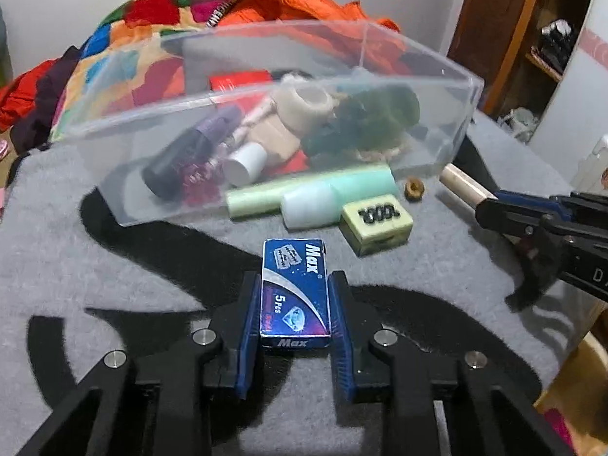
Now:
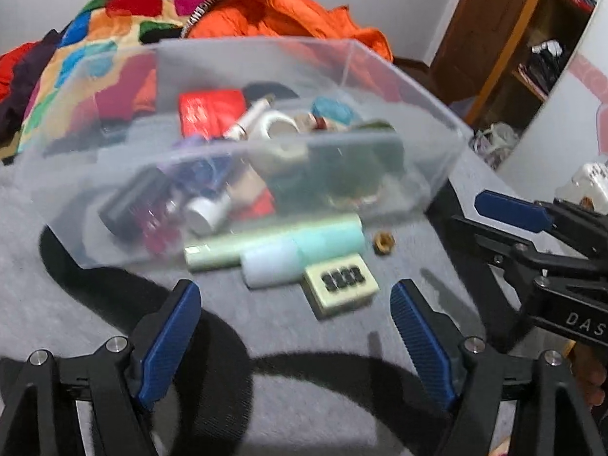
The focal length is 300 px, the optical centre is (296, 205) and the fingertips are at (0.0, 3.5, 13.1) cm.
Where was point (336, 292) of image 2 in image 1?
[374, 224]
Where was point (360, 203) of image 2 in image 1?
[388, 156]
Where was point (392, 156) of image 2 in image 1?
[413, 110]
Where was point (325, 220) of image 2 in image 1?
[356, 168]
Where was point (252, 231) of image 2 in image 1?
[288, 180]
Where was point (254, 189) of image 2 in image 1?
[288, 147]
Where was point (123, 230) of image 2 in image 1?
[166, 186]
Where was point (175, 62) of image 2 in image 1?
[204, 51]
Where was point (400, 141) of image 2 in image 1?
[419, 96]
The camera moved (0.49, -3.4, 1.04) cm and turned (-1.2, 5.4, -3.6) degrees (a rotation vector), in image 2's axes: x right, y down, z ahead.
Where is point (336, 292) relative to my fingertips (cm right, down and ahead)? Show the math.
Match in image 1: (374, 224)
Lens distortion: small
Corrected for the turn = (374, 224) rotated by (1.2, -5.4, 3.6) degrees = (343, 221)
Shift in y = 221 - 292 = -71 px
Pixels from centre = 221 - 205 = 16 px
Depth = (focal length · move down - pixels from centre · move ahead) / shift = (300 · (-3.4) - 16 · 1.04) / (-71) = (-1020 - 16.64) / (-71) = -1036.64 / (-71) = 14.6 cm
Right of the camera ≈ 2.0 cm
Down from the camera ≈ 4.4 cm
Offset = (right, down, depth) - fingertips = (2.0, 4.4, 14.6) - (0.0, 3.5, 13.1) = (2.0, 0.9, 1.5) cm
Between the fingers? maybe
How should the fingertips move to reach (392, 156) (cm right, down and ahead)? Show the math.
Match in image 1: (413, 110)
Lens distortion: too large to triangulate
Depth by eye ≈ 15.9 cm
Right of the camera ≈ 5.3 cm
Down from the camera ≈ -2.7 cm
Offset = (right, down, depth) - fingertips = (5.3, -2.7, 15.9) - (0.0, 3.5, 13.1) = (5.3, -6.2, 2.8) cm
Between the fingers? no
